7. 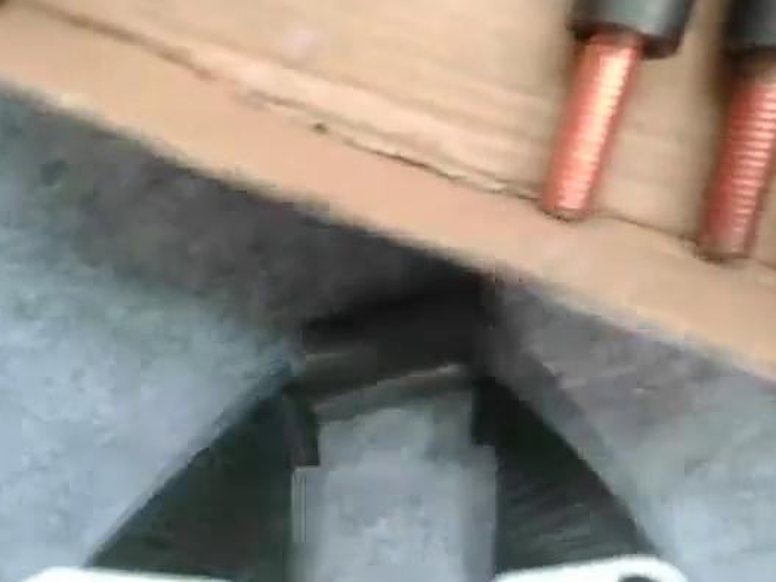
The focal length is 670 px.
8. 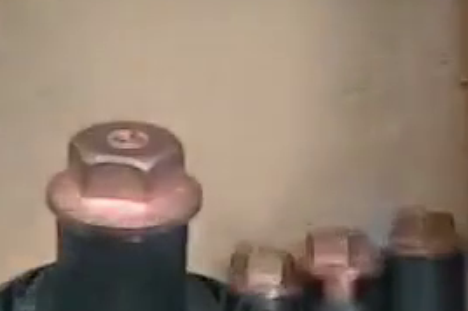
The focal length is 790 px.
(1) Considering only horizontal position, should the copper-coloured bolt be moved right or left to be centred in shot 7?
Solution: Left
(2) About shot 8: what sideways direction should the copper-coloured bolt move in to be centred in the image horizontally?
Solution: Left
